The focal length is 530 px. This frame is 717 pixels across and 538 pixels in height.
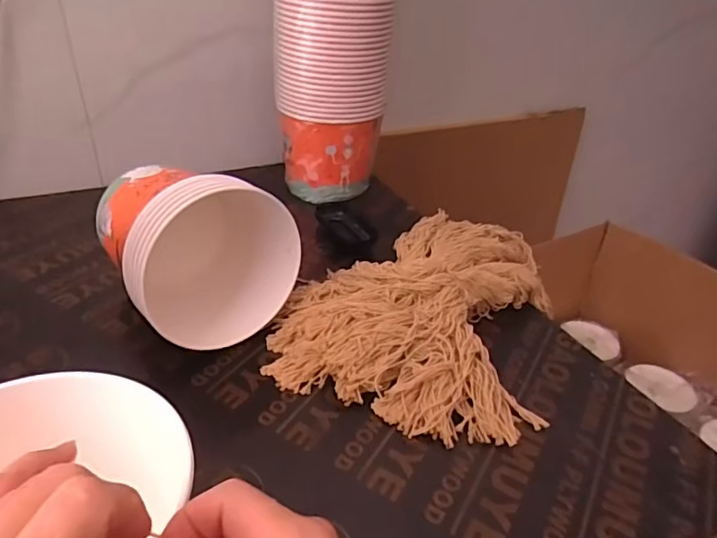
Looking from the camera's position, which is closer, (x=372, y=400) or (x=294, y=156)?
(x=372, y=400)

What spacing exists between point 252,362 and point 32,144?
0.53m

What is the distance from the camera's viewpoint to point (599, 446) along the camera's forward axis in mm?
462

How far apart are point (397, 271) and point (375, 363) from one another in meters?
0.12

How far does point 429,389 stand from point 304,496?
0.483 feet

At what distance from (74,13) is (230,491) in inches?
29.58

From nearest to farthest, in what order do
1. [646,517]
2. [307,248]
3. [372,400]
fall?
1. [646,517]
2. [372,400]
3. [307,248]

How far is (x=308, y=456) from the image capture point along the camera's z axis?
440 mm

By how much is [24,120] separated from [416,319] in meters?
0.65

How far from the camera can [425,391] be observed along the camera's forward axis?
1.605 feet

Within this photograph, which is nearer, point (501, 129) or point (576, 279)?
point (576, 279)

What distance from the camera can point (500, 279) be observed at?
60.3 centimetres

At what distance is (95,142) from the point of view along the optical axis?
0.82m

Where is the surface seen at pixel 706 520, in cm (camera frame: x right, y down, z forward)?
(26.7, 19.3, 40.4)

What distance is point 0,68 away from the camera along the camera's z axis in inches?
28.22

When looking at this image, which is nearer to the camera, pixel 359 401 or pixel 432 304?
pixel 359 401

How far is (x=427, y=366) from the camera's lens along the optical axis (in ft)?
1.62

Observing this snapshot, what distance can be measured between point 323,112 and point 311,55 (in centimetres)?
7.7

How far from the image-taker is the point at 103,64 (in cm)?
77.8

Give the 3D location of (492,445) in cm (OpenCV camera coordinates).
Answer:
(11.6, 15.3, 45.7)

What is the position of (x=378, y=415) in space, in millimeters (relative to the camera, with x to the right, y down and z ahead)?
(18, 133, 478)

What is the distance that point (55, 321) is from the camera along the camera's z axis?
56.1 centimetres

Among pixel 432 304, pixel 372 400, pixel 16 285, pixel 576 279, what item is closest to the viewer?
pixel 372 400
